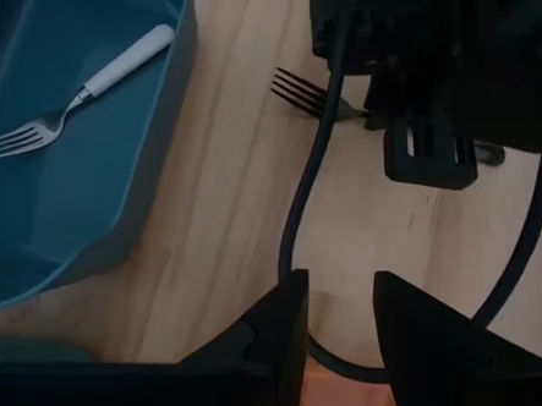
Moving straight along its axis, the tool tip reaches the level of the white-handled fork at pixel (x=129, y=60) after 25 centimeters.
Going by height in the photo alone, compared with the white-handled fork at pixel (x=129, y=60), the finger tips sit lower.
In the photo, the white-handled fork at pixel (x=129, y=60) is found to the left of the gripper.
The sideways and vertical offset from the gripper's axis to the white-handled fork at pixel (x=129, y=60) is 16 centimeters to the left and 7 centimeters up.
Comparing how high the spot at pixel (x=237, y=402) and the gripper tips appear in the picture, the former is lower.
